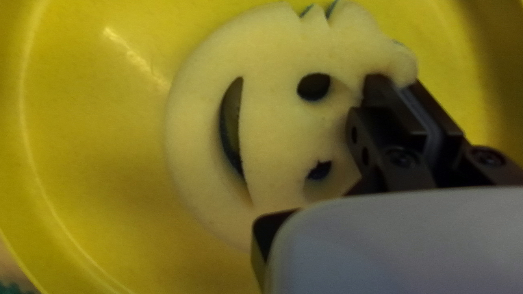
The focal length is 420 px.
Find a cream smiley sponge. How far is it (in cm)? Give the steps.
Position in the image: (267, 85)
Opposite edges: (189, 208), (370, 14)
Apparent size = √((370 − 189)² + (208 − 14)²) = 265 px
Real size ≈ 10.9 cm
Distance = focal length × real size ÷ apparent size = 420 × 10.9 ÷ 265 = 17.3 cm
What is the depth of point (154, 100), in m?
0.202
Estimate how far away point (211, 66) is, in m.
0.168
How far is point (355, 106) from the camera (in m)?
0.160
